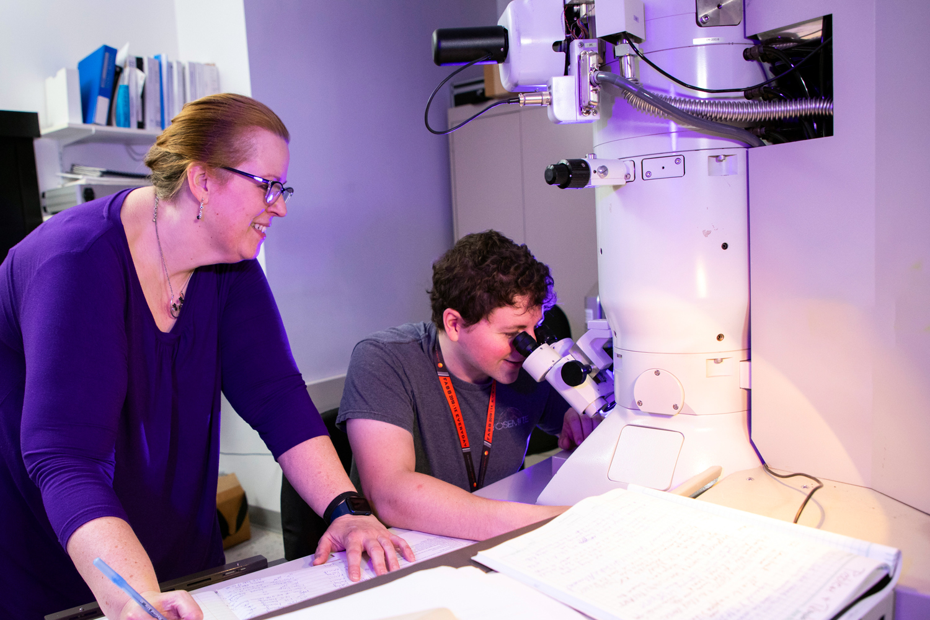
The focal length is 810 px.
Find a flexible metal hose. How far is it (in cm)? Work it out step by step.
Pixel: (736, 109)
Edges: (627, 100), (831, 111)
Size in pixels = √((831 − 627)² + (111 − 100)²) = 204 px
Physical size ≈ 31.8 cm
Depth = focal length × physical size / size in pixels = 810 × 31.8 / 204 = 126.3 cm
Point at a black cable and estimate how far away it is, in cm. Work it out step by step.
Pixel: (725, 90)
Edges: (637, 55), (832, 38)
Size in pixels = √((832 − 637)² + (55 − 38)²) = 196 px
Physical size ≈ 31.2 cm
Depth = focal length × physical size / size in pixels = 810 × 31.2 / 196 = 128.9 cm
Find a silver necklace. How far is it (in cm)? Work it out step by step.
Pixel: (180, 297)
Edges: (155, 196), (180, 315)
Size in pixels = √((180 − 155)² + (315 − 196)²) = 122 px
Physical size ≈ 21.7 cm
Depth = focal length × physical size / size in pixels = 810 × 21.7 / 122 = 144.1 cm
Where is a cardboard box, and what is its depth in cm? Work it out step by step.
Pixel: (232, 511)
Edges: (227, 474), (236, 544)
Size in pixels = √((236 − 227)² + (544 − 474)²) = 71 px
Physical size ≈ 26.8 cm
Depth = focal length × physical size / size in pixels = 810 × 26.8 / 71 = 305.7 cm
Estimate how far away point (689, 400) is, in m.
1.34
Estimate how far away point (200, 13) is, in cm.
322.5
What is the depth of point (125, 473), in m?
1.41
